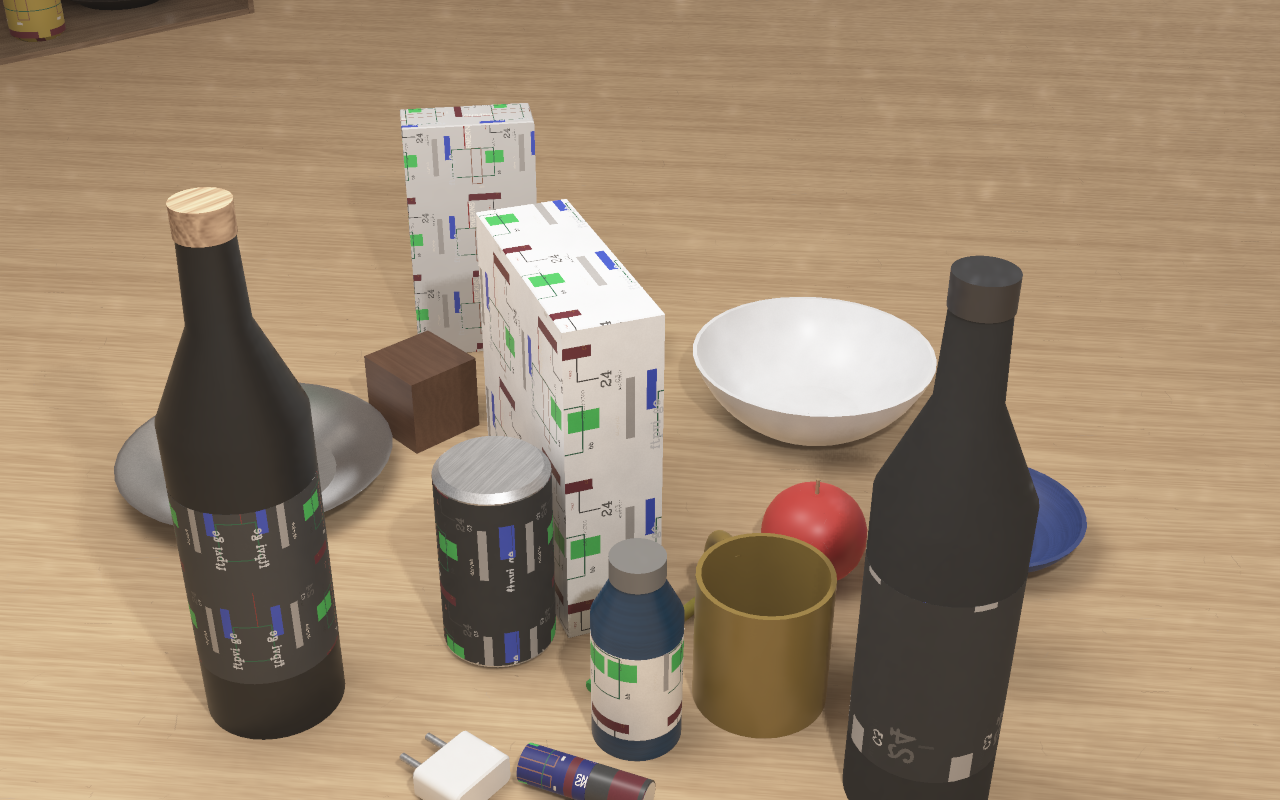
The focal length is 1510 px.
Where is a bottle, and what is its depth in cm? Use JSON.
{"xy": [636, 655], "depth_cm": 77.0}
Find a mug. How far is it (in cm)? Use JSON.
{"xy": [762, 653], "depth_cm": 79.2}
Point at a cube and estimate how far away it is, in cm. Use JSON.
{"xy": [423, 390], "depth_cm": 104.3}
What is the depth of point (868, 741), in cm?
75.0
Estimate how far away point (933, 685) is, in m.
0.710
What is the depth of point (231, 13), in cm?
191.8
